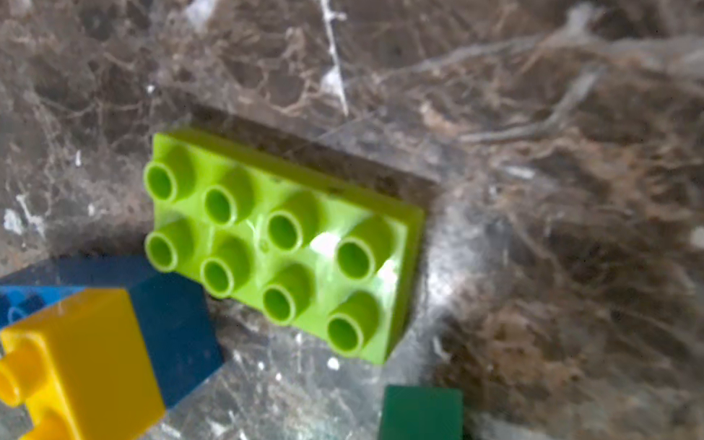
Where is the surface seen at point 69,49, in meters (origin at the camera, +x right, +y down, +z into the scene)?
(-0.072, -0.042, 0.135)

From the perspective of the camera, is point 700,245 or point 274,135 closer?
point 700,245

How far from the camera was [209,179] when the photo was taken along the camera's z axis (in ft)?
0.367

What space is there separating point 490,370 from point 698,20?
0.073m

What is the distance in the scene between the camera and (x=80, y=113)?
141 mm

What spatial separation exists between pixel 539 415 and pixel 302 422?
0.213ft

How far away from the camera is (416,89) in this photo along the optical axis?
92 mm

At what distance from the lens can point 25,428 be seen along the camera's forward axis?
217 mm

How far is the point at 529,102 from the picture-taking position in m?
0.082

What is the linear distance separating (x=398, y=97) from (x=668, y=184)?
1.99 inches

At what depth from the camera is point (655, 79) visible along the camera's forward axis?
7.1 centimetres

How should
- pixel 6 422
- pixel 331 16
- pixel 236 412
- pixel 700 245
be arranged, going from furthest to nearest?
pixel 6 422 > pixel 236 412 > pixel 331 16 > pixel 700 245

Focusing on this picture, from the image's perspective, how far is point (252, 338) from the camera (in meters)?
0.136

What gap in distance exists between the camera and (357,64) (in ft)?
0.316

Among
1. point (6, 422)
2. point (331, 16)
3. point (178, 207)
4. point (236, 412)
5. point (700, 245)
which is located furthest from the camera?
point (6, 422)

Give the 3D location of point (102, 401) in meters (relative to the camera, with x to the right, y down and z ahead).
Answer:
(-0.053, 0.036, 0.116)

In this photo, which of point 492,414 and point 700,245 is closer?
point 700,245

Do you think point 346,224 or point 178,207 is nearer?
point 346,224

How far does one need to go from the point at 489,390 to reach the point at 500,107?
0.057m

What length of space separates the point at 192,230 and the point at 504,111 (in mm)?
75

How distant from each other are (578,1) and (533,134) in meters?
0.022

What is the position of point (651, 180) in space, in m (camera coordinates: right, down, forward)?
(0.051, -0.006, 0.076)

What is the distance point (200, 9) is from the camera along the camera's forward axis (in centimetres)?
11.1
